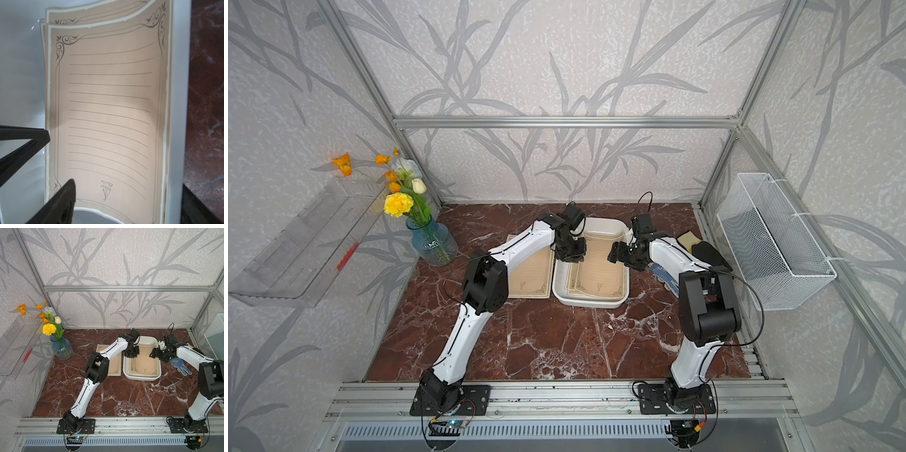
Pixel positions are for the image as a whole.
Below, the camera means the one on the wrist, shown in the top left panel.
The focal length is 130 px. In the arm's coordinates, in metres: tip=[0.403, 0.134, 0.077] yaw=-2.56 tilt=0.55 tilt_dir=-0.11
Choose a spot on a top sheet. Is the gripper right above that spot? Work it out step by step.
Top sheet: at (108, 108)
Going straight down, the gripper lands at: (144, 153)
Gap right in the image ~ -0.048 m
Gap up in the image ~ 0.047 m
Image right, in the arm's axes = (cos(yaw), sin(yaw)) = (cos(-2.56), sin(-2.56)) = (-0.836, -0.549)
Image up, in the arm's axes = (-sin(yaw), cos(yaw)) = (0.549, -0.836)
Move = gap right * image right + gap up * image up = -0.048 * (-0.836, -0.549) + 0.047 * (0.549, -0.836) = (0.066, -0.013) m
New position = tip + move = (0.403, 0.134) + (0.066, -0.013) = (0.469, 0.121) m
Length of the move = sqrt(0.066**2 + (-0.013)**2) = 0.067 m
Lined up (within 0.02 m)? 0.067 >= 0.02, so no
